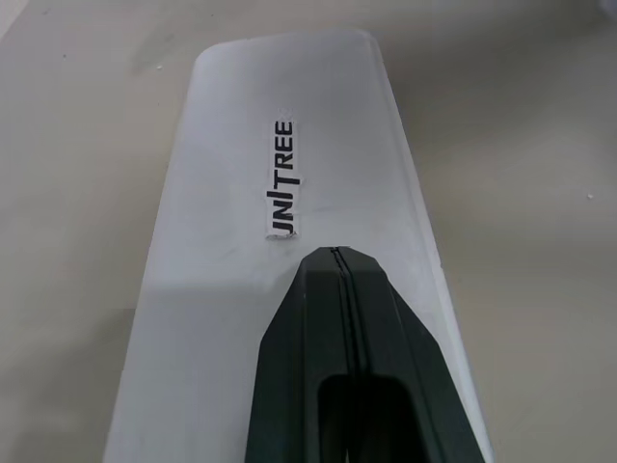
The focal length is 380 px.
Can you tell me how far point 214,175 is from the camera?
0.121 m

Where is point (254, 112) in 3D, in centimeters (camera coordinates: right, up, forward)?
(-1.9, 4.3, 13.4)

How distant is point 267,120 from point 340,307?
8.5 centimetres

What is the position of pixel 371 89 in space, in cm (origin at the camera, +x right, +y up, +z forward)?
(2.2, 5.1, 13.4)

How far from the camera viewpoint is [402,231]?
4.14 inches

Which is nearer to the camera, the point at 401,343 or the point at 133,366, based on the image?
the point at 401,343

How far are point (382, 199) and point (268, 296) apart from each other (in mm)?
43

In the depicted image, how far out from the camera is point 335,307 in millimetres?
67

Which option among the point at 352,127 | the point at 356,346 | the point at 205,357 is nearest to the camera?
the point at 356,346

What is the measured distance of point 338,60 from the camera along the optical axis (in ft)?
0.470

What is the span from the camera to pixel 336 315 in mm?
65

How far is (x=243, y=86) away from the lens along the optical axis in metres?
0.142

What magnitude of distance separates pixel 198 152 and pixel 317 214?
0.157 ft

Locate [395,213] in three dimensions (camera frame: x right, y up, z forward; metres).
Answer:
(0.025, 0.005, 0.108)

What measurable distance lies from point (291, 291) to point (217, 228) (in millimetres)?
46

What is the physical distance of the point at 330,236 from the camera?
0.106m

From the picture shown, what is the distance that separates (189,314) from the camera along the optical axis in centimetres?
10.0

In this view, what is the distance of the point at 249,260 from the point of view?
4.17 inches

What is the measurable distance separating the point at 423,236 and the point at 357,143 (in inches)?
1.50

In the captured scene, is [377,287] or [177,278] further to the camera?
[177,278]

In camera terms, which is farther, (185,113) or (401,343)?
(185,113)

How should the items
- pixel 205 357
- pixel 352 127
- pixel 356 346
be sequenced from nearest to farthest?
pixel 356 346
pixel 205 357
pixel 352 127
